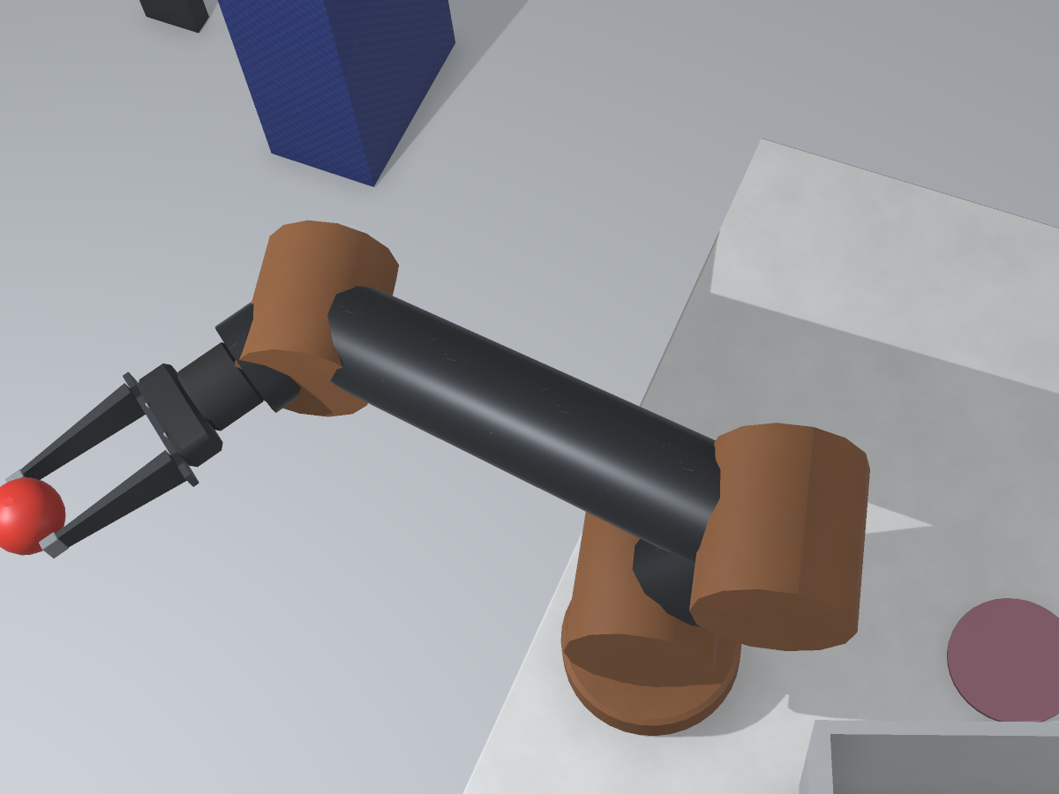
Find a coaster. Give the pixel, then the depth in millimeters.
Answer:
[1007,660], 1345 millimeters

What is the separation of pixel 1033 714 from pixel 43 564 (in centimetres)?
136.2

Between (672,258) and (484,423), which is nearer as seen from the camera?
(484,423)

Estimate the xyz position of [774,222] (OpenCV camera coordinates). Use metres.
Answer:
(0.224, -0.159, 1.557)

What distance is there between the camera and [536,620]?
2.13m

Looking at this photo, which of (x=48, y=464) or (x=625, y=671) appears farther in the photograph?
(x=48, y=464)

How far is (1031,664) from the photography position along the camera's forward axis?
1.34 meters

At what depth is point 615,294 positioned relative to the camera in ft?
7.70

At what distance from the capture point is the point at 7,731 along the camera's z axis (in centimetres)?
211.5

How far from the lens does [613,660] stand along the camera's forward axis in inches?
48.34

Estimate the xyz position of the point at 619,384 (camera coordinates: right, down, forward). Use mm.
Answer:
(121, -17, 2280)

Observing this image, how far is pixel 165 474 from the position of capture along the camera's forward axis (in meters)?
1.32

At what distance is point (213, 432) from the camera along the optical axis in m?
1.32

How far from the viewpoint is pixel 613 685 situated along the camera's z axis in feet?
4.35

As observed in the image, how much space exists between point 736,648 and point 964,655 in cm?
18.3

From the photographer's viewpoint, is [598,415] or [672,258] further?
[672,258]

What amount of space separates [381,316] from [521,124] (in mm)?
1256

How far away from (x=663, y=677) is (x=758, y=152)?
1.872ft
